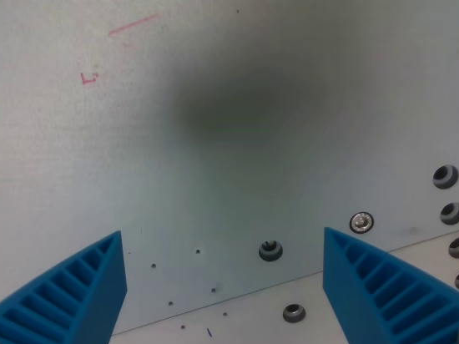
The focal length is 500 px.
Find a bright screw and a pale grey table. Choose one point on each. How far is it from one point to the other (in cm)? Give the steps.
Bright screw: at (362, 222), depth ≈ 36.0 cm
Pale grey table: at (49, 184), depth ≈ 34.9 cm
Offset in the image plane ≈ 22.0 cm
Depth offset = 36.0 - 34.9 = 1.1 cm
Distance = sqrt(offset in the image plane^2 + depth offset^2) = sqrt(22.0^2 + 1.1^2) = 22.0 cm
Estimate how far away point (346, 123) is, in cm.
33.4
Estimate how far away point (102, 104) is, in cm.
32.8
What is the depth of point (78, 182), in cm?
34.8
